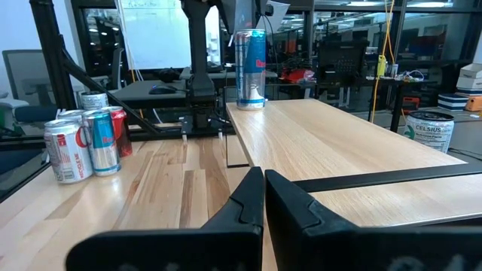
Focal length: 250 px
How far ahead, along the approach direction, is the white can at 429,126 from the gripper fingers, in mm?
I'd say 226 millimeters.

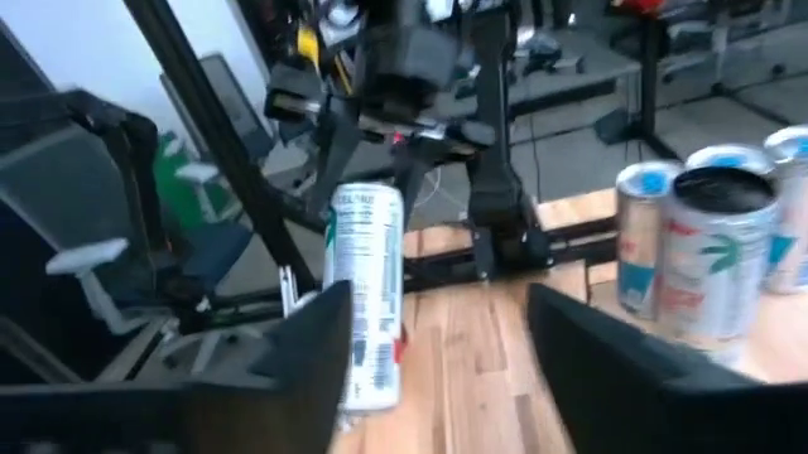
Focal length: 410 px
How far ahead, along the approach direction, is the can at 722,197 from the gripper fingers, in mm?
I'd say 143 millimeters.

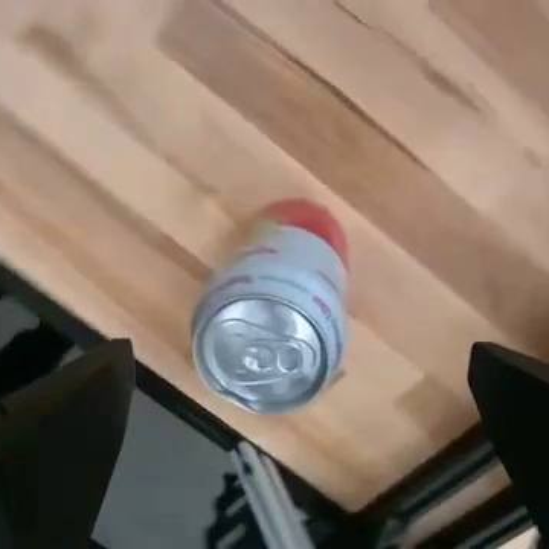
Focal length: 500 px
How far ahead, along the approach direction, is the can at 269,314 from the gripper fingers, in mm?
I'd say 73 millimeters.

